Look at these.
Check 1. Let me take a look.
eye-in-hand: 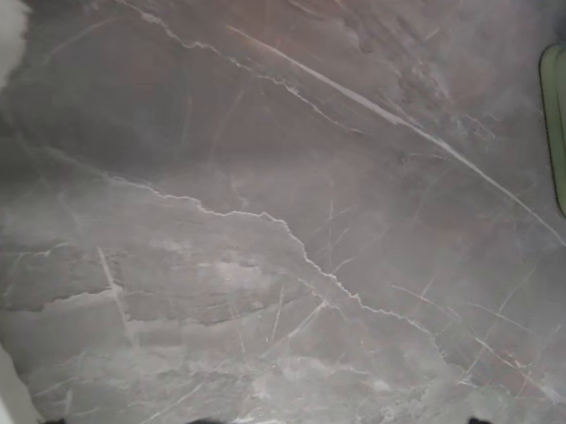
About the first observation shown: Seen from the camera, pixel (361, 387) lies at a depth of 0.25 m.
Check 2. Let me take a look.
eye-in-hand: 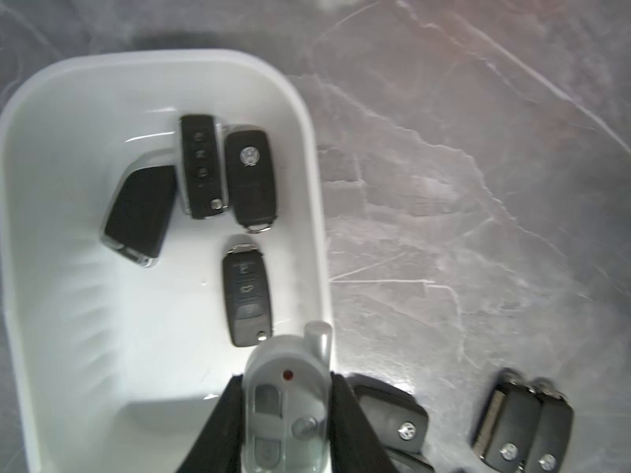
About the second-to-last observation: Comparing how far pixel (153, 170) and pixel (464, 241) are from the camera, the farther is pixel (464, 241).
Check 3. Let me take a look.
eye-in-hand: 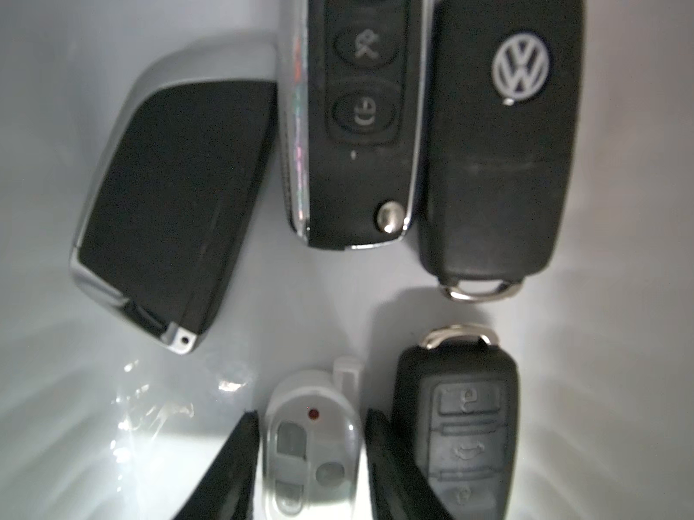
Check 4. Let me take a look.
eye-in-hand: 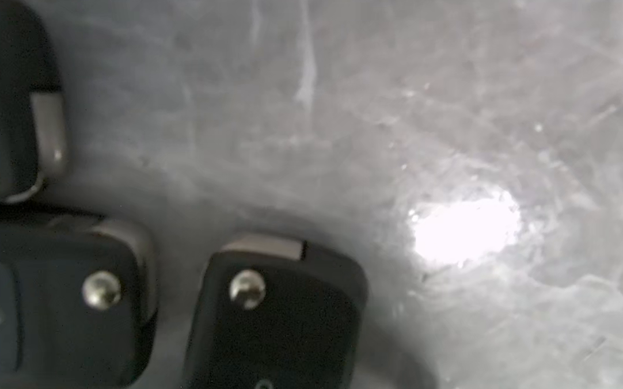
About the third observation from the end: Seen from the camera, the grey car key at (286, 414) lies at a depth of 0.07 m.
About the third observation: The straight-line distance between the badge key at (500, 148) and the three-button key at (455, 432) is 0.07 m.
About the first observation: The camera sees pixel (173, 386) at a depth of 0.22 m.
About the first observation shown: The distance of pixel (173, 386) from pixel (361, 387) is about 0.11 m.
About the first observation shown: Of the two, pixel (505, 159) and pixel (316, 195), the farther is pixel (505, 159).
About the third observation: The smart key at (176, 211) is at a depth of 0.07 m.
